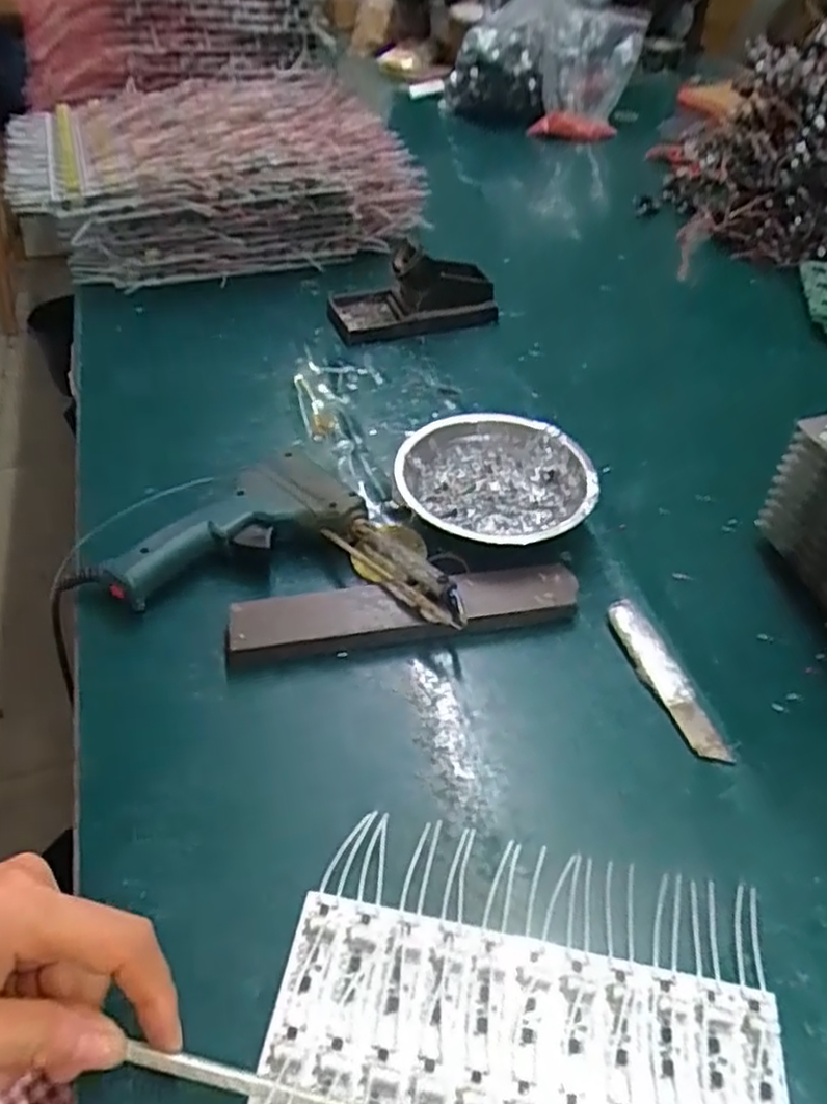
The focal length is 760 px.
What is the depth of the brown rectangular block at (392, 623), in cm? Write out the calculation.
Edges: (225, 637), (578, 588)
True span parallel to the image plane ~ 20.5 cm
Apparent span = sqrt((578 - 225)**2 + (637 - 588)**2) = 356 px
Depth = focal length * true span / apparent span = 760 * 20.5 / 356 = 43.8 cm
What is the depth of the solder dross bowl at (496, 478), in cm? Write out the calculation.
Edges: (393, 481), (599, 481)
True span parallel to the image plane ~ 13.6 cm
Apparent span = 599 - 393 = 206 px
Depth = focal length * true span / apparent span = 760 * 13.6 / 206 = 50.2 cm
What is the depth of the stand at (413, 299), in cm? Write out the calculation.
Edges: (327, 309), (493, 283)
True span parallel to the image plane ~ 15.4 cm
Apparent span = sqrt((493 - 327)**2 + (309 - 283)**2) = 168 px
Depth = focal length * true span / apparent span = 760 * 15.4 / 168 = 69.7 cm
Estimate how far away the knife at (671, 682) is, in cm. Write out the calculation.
Edges: (613, 603), (722, 763)
True span parallel to the image plane ~ 10.6 cm
Apparent span = sqrt((722 - 613)**2 + (763 - 603)**2) = 194 px
Depth = focal length * true span / apparent span = 760 * 10.6 / 194 = 41.5 cm
